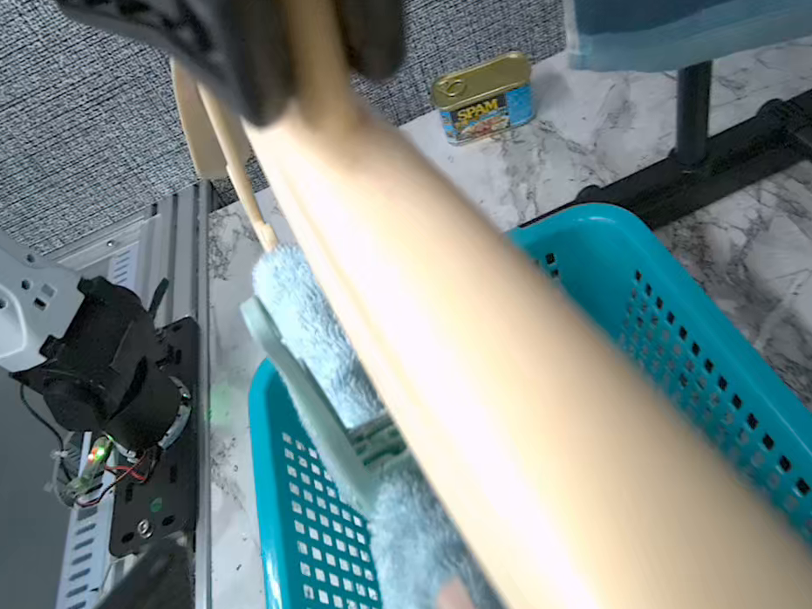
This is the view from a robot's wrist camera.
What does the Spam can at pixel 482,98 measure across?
9cm.
